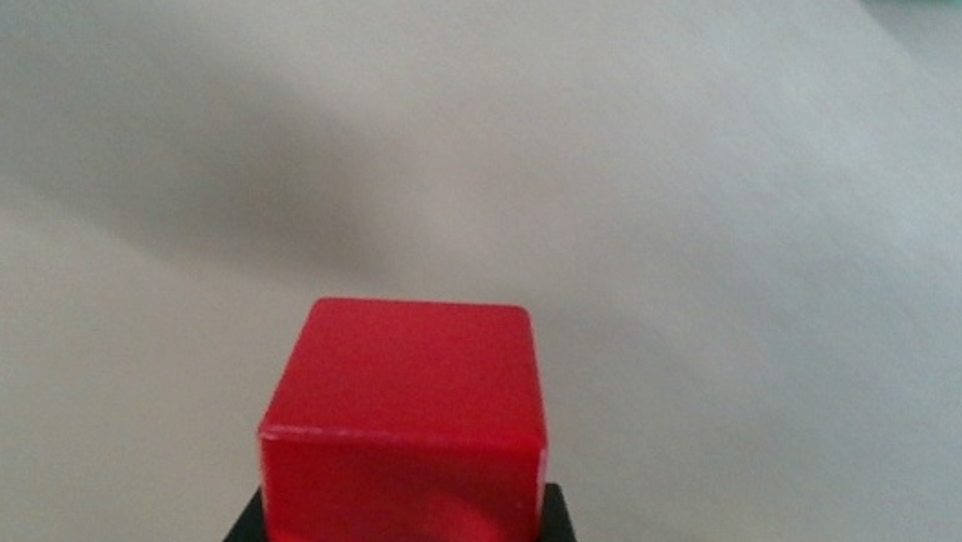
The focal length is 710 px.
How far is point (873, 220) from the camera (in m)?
0.24
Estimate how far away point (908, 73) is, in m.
0.23
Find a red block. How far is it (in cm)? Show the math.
Location: (397, 466)
Edge pixels: (261, 459), (542, 473)
Apparent span = sqrt((542 - 261)^2 + (473 - 459)^2) = 281 px
Physical span: about 4.9 cm
Depth = focal length * physical span / apparent span = 710 * 4.9 / 281 = 12.4 cm
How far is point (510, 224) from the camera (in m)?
0.25
